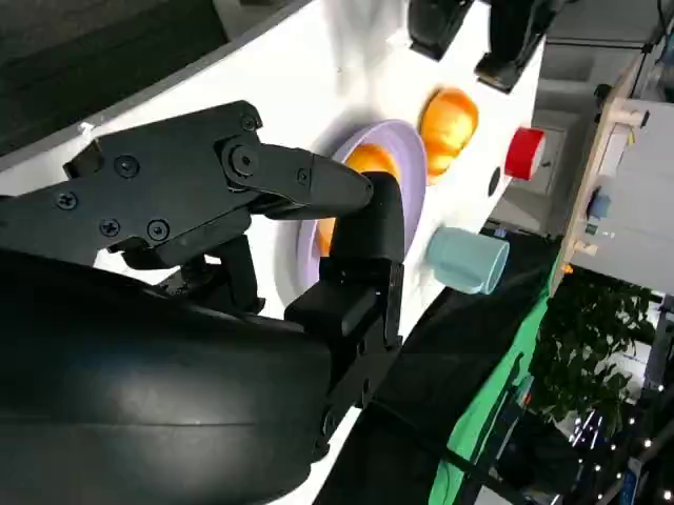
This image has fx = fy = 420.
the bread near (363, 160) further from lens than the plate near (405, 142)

nope

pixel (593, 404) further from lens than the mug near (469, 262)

yep

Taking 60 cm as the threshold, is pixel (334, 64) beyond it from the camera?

nope

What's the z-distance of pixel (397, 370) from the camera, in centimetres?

Close to 102.5 cm.

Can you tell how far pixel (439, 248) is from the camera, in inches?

Around 22.6 in.

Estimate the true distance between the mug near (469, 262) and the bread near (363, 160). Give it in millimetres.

I'd say 292 mm.

